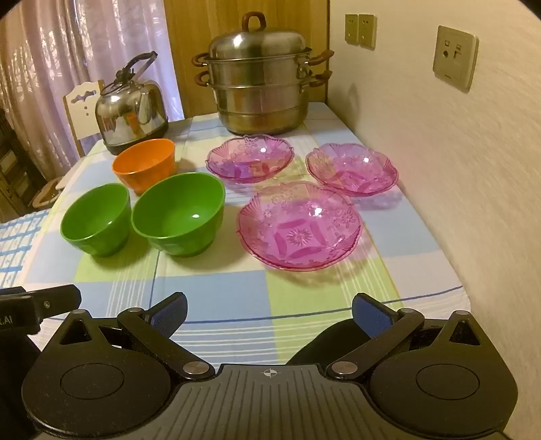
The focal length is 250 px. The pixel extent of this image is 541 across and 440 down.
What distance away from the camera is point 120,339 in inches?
3.06

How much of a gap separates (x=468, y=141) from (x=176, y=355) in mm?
374

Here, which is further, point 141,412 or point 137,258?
point 137,258

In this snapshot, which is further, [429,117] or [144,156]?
[144,156]

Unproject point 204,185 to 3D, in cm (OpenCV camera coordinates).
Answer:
(-10.2, -7.3, 36.1)

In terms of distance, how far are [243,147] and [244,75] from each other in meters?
0.16

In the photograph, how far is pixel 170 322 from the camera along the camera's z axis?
106 mm

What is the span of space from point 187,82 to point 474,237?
0.80 meters

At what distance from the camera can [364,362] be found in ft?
0.20

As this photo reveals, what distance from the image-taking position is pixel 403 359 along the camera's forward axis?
5.9 centimetres

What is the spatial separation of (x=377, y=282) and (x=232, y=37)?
1.765ft

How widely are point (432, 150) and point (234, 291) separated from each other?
360mm

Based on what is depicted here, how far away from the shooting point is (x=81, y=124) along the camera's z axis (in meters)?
0.91

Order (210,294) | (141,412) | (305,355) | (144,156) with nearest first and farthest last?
(141,412)
(305,355)
(210,294)
(144,156)

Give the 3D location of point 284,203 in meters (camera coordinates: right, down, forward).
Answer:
(0.015, -0.045, 0.358)

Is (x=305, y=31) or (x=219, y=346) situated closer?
(x=219, y=346)

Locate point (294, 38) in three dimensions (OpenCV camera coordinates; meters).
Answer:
(0.046, -0.424, 0.422)

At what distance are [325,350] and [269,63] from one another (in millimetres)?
518

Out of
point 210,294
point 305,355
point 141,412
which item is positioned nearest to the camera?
point 141,412

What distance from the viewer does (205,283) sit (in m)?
0.30

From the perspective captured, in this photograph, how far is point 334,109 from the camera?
2.227ft

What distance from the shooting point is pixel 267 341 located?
0.25 metres

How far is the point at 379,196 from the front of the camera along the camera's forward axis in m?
0.40
